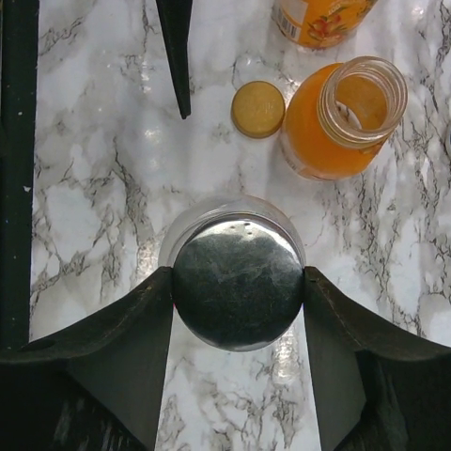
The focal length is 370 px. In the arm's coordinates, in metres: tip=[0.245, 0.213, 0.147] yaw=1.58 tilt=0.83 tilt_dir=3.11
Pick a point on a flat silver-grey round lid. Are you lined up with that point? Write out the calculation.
Flat silver-grey round lid: at (238, 294)
Going straight down, the gripper lands at: (239, 276)
Error right in the picture ≈ -0.001 m
Error up in the picture ≈ -0.005 m
Picture right, in the arm's axes = (cos(yaw), sin(yaw)) = (cos(1.58), sin(1.58)) = (-0.009, 1.000)
Picture up, in the arm's axes = (-sin(yaw), cos(yaw)) = (-1.000, -0.009)
Move = error right × picture right + error up × picture up = -0.001 × (-0.009, 1.000) + (-0.005) × (-1.000, -0.009) = (0.005, -0.001) m
Goal = tip + move = (0.245, 0.213) + (0.005, -0.001) = (0.250, 0.212) m
Length of the move = √(0.005² + (-0.001)²) = 0.005 m
Lined up (within 0.02 m)? 0.005 < 0.02, so yes
